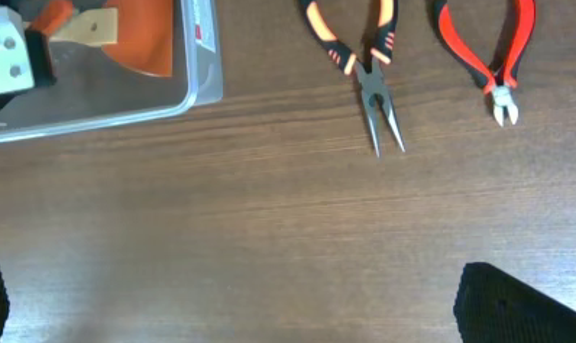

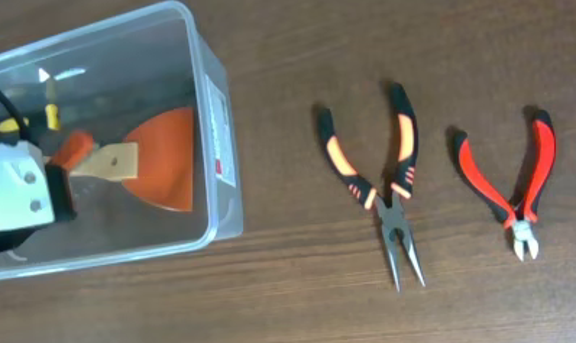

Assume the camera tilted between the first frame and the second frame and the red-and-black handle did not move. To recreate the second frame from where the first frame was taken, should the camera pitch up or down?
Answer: up
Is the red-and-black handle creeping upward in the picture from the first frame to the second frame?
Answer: no
